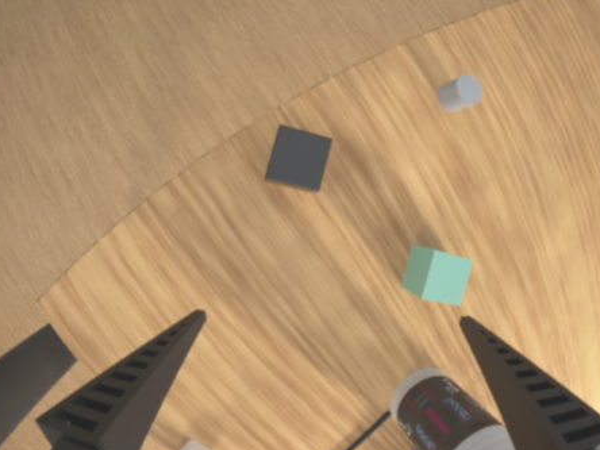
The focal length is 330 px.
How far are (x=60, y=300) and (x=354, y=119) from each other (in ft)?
0.864

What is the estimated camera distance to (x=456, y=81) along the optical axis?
20.8 centimetres

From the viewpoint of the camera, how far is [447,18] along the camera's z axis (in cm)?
105.9

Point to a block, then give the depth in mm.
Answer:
(297, 160), 193 mm

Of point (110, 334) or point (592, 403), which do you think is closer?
point (110, 334)

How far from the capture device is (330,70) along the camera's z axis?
3.350 feet

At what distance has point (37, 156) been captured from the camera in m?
0.906

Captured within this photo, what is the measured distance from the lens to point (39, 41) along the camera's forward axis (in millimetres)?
864

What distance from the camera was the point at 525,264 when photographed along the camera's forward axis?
259 mm

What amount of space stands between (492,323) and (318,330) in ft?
0.542

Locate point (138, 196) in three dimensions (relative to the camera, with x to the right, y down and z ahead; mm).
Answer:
(-515, -96, 972)

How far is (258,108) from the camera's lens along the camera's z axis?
39.46 inches

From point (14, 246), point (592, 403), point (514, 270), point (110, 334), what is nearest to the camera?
point (110, 334)

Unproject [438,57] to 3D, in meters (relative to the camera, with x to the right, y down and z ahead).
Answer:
(0.110, -0.141, 0.234)

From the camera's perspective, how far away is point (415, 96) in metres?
0.233

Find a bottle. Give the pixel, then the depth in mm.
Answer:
(450, 426), 176 mm

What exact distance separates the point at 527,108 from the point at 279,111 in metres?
0.231

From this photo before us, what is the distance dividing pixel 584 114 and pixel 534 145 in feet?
0.361

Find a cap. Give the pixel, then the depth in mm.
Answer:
(460, 93), 208 mm

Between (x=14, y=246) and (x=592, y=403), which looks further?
(x=14, y=246)
